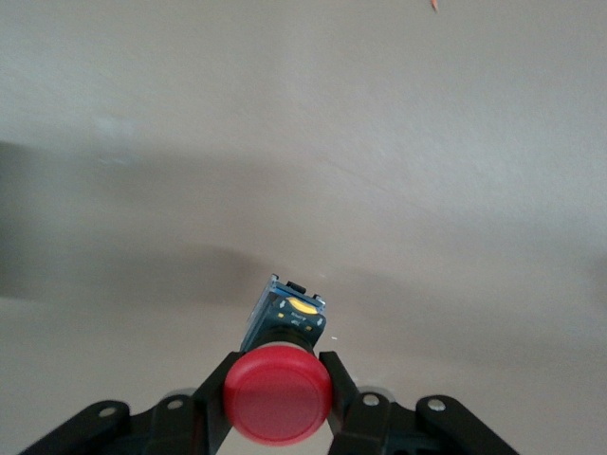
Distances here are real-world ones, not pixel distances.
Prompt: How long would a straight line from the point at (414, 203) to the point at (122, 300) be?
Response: about 223 millimetres

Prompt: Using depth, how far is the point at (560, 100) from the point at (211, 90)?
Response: about 237 millimetres

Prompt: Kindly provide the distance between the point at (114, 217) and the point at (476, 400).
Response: about 312 millimetres

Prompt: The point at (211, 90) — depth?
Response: about 242 millimetres

